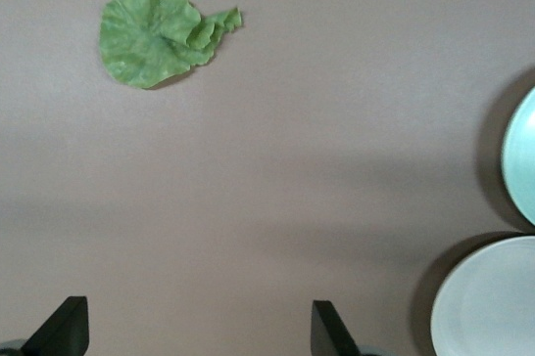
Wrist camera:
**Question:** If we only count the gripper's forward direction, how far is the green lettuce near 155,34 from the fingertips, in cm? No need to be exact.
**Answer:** 25 cm

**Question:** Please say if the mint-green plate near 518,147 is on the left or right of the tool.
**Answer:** right

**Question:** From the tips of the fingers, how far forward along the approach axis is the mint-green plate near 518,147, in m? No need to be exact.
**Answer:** 0.24 m

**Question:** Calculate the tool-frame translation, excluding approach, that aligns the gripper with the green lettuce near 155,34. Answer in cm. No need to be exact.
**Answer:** 6 cm to the left, 19 cm up

